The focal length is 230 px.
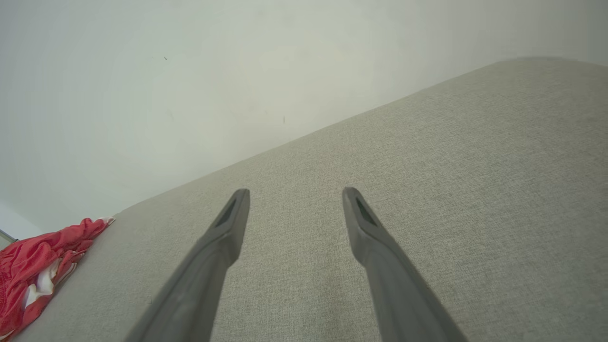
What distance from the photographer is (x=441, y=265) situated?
168mm

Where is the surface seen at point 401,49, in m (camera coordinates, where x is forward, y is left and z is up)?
(0.499, -0.212, 0.303)

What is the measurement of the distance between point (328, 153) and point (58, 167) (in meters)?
0.921

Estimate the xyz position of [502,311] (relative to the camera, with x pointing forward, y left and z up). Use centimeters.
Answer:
(13.7, -12.2, -7.6)

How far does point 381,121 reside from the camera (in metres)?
0.358

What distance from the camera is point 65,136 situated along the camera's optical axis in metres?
0.657

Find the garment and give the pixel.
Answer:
(37, 266)

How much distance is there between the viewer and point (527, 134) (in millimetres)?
221

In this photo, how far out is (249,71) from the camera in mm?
539

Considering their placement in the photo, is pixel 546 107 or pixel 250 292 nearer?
pixel 250 292

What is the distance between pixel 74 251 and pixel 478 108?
72.4 cm

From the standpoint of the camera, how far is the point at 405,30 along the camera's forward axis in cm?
47.8

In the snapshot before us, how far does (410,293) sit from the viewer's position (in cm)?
6.2

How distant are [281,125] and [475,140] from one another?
45.5 cm

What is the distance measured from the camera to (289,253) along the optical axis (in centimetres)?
23.1

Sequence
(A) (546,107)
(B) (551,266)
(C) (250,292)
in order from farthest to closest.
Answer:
1. (A) (546,107)
2. (C) (250,292)
3. (B) (551,266)

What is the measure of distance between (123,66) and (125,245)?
0.441 m

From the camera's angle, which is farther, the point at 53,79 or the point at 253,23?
the point at 53,79
